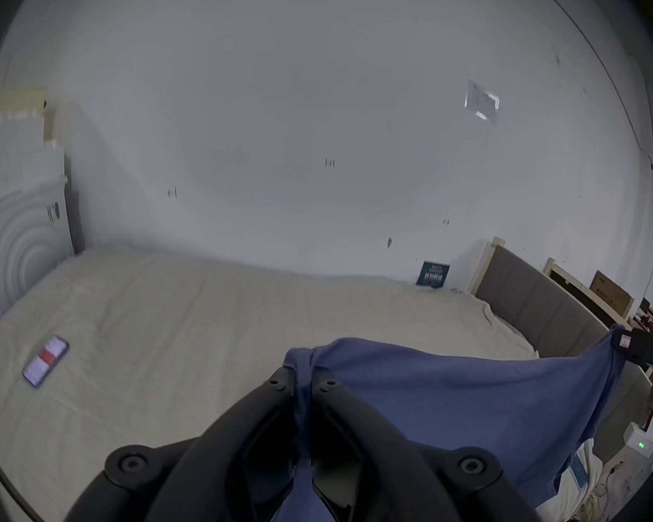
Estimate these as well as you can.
Tell me the distance between the camera and point column 382, row 108.
=> 81 centimetres
Tell me the distance between the camera and point column 456, row 125.
=> 87 centimetres
Tell me the distance between the camera and point column 233, row 450.
=> 5 centimetres
Tell me the distance between the camera and point column 409, row 81.
=> 77 centimetres
Tell me the distance between the camera and point column 283, row 194.
=> 92 centimetres
Tell me the distance between the camera and point column 378, row 123.
=> 84 centimetres
Camera distance of point column 465, row 232?
=> 111 centimetres
